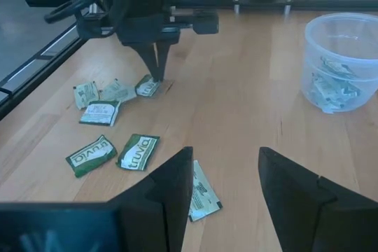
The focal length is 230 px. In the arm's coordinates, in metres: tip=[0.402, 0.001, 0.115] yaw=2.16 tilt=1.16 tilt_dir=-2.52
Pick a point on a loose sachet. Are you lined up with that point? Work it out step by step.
Loose sachet: pixel (203, 192)
Going straight down, the gripper lands at: (225, 249)
Offset right in the picture ≈ -0.018 m
Offset up in the picture ≈ 0.052 m
Picture right, in the arm's axes = (cos(yaw), sin(yaw)) = (cos(2.16), sin(2.16)) = (-0.556, 0.831)
Picture up, in the arm's axes = (-sin(yaw), cos(yaw)) = (-0.831, -0.556)
Move = offset right × picture right + offset up × picture up = -0.018 × (-0.556, 0.831) + 0.052 × (-0.831, -0.556) = (-0.033, -0.044) m
Target = tip + move = (0.402, 0.001) + (-0.033, -0.044) = (0.369, -0.043) m
Length of the move = √((-0.033)² + (-0.044)²) = 0.055 m
Lined up (within 0.02 m)? 0.055 ≥ 0.02, so no
